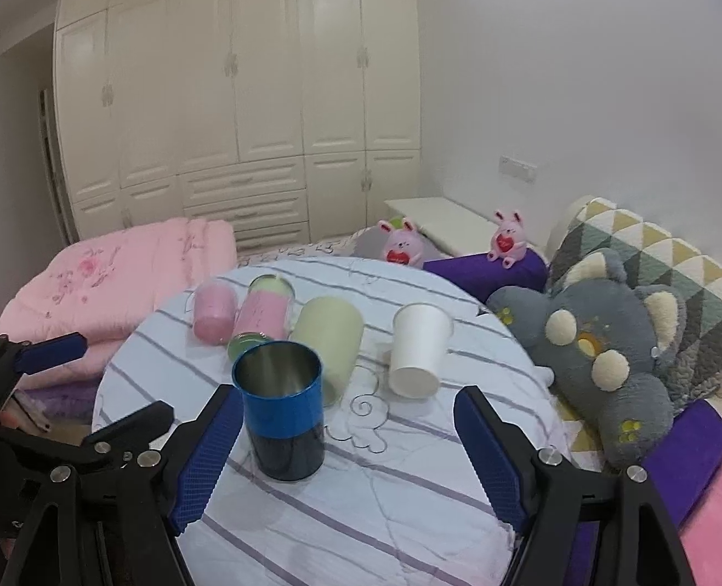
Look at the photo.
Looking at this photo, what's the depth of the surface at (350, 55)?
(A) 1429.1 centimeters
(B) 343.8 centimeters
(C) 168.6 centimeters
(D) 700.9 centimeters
(C) 168.6 centimeters
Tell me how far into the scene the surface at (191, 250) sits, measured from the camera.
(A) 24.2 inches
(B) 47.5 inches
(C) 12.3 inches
(B) 47.5 inches
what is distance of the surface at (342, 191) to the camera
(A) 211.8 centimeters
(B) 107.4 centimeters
(A) 211.8 centimeters
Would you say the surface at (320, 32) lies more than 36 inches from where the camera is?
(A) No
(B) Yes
(B) Yes
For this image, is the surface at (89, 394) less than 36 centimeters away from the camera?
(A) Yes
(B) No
(B) No
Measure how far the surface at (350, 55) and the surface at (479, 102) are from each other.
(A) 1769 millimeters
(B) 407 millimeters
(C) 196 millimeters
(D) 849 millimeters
(D) 849 millimeters
